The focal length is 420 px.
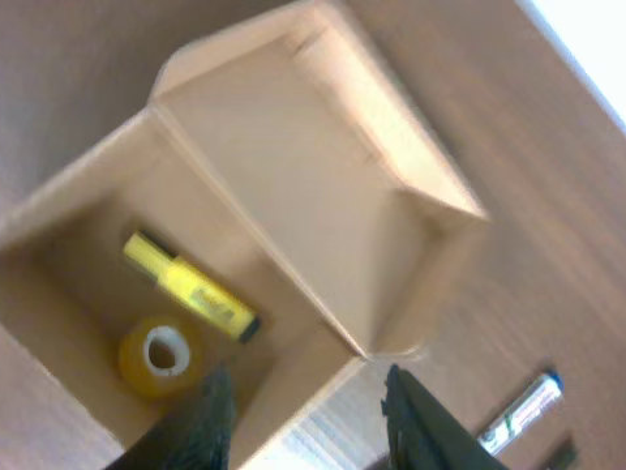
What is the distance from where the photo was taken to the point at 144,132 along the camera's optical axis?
246 mm

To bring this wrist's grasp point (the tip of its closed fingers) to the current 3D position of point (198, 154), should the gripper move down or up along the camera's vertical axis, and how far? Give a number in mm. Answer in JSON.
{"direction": "up", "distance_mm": 79}

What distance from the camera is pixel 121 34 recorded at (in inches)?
12.47

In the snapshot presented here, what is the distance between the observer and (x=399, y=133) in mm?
309

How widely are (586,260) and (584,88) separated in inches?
6.49

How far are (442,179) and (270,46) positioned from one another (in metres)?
0.156

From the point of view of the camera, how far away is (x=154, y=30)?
32.2 centimetres

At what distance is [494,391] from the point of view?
393 mm

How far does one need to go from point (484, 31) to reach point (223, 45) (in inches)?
10.11

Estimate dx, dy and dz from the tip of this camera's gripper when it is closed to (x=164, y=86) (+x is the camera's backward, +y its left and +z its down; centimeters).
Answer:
(-13.3, 8.0, -11.5)

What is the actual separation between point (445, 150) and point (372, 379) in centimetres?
21.0

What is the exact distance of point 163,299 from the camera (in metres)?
0.330

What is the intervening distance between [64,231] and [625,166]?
0.505 m

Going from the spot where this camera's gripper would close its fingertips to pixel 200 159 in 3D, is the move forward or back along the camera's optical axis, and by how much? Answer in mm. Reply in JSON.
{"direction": "forward", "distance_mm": 140}

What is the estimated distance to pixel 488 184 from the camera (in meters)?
0.384

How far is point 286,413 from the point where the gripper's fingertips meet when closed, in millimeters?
186

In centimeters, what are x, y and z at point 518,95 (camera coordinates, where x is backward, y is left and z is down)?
(-38.7, -18.9, -12.8)

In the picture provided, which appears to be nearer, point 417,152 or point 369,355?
point 369,355

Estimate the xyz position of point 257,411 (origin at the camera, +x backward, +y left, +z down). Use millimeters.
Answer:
(-294, 39, 123)

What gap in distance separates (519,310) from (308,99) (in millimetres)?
274

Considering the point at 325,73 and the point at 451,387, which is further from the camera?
the point at 451,387

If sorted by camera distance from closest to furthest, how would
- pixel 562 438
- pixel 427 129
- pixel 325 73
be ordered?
1. pixel 325 73
2. pixel 427 129
3. pixel 562 438

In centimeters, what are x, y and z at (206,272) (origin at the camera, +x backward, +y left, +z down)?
(-33.6, 8.4, 3.0)

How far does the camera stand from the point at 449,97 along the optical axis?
373mm

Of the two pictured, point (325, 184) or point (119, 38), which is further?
point (119, 38)

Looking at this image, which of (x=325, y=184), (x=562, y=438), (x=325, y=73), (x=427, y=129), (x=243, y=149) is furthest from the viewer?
(x=562, y=438)

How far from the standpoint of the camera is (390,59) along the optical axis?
14.22 inches
